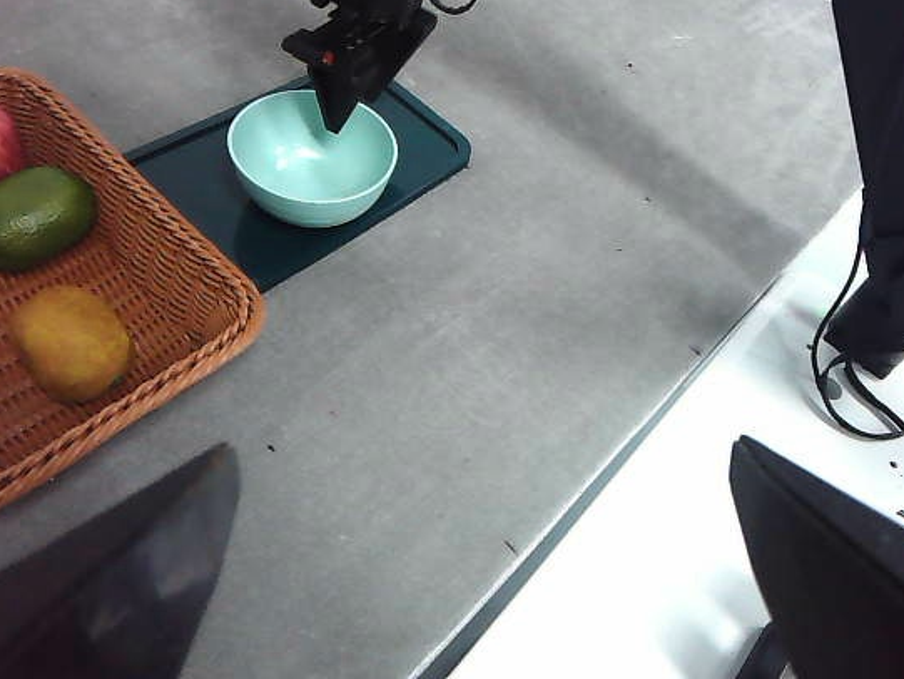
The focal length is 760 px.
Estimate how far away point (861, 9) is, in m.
0.46
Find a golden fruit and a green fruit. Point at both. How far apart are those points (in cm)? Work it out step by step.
Golden fruit: at (72, 343), depth ≈ 42.8 cm
Green fruit: at (29, 219), depth ≈ 47.2 cm
Difference across the image ≈ 8.9 cm
Depth difference = 47.2 − 42.8 = 4.4 cm
Straight-line distance = √(difference across the image² + depth difference²) = √(8.9² + 4.4²) = 9.9 cm
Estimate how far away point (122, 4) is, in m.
0.70
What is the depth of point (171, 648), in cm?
10.2
